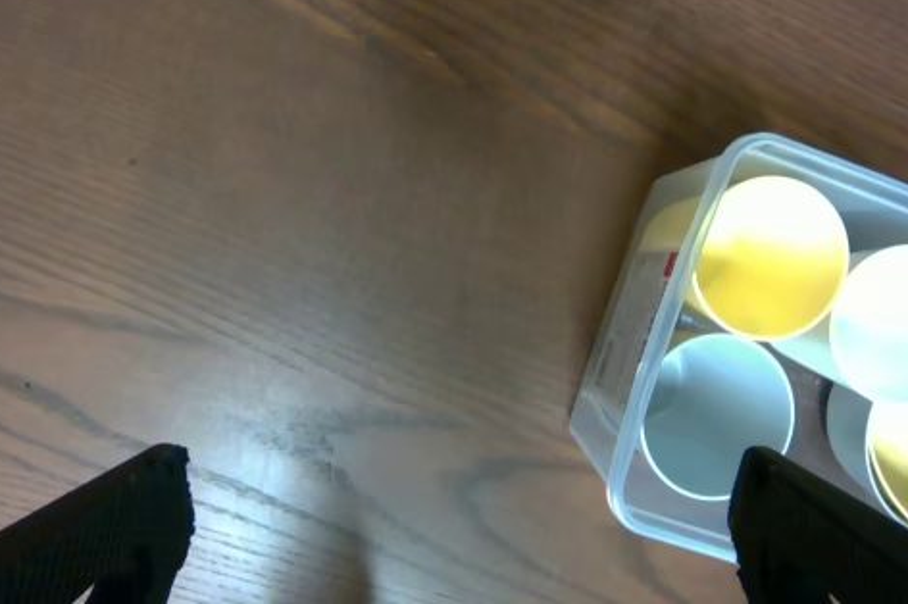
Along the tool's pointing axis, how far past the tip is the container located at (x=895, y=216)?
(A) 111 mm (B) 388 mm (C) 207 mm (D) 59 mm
(C)

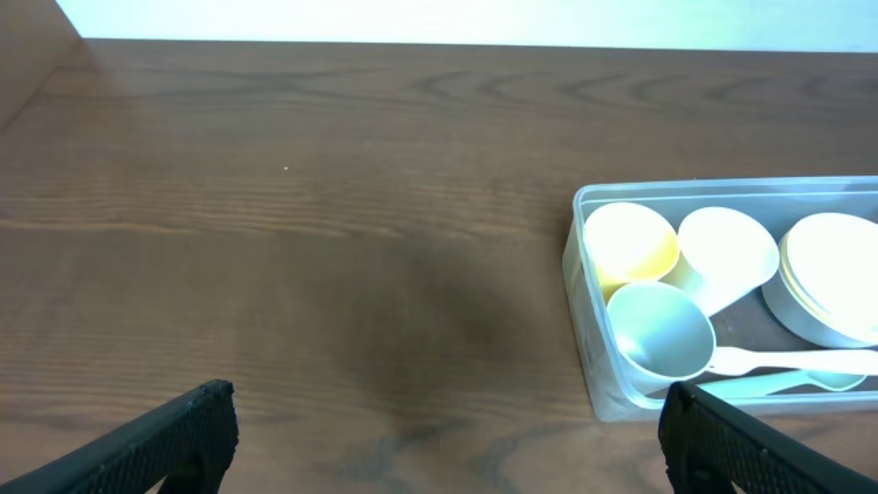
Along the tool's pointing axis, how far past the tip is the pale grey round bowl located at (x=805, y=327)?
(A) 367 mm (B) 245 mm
(B)

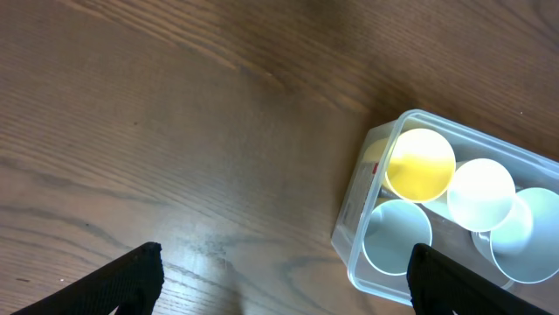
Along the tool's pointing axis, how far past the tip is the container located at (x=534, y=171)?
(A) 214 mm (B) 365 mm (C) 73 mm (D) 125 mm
(A)

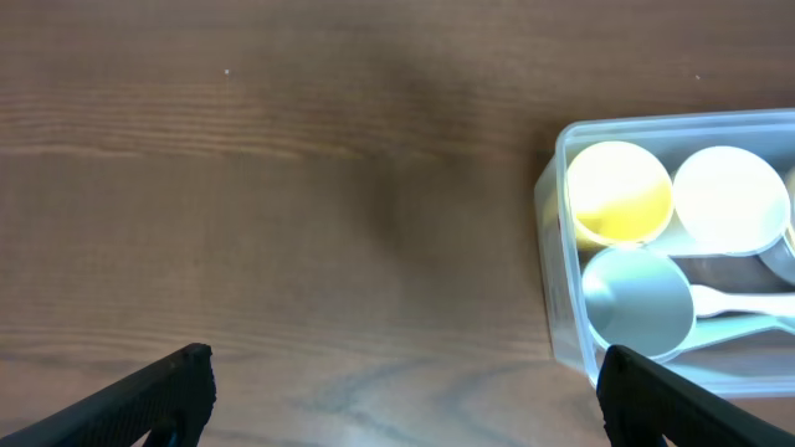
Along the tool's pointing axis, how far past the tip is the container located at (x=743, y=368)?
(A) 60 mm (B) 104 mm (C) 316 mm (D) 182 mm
(D)

